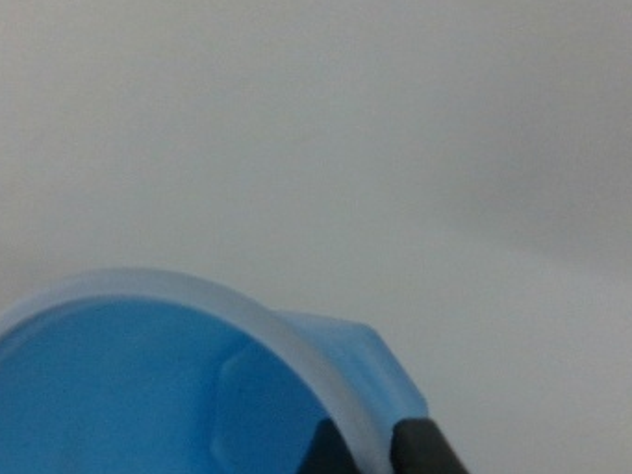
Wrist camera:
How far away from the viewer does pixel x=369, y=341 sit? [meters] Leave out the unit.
0.256
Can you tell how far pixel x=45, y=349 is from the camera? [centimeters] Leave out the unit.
15.5
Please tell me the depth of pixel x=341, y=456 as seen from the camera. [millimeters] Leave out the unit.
102
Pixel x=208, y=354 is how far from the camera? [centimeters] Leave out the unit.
17.6
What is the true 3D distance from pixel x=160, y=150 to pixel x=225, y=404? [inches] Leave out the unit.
4.9
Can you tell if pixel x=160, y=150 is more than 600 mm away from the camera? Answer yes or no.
no
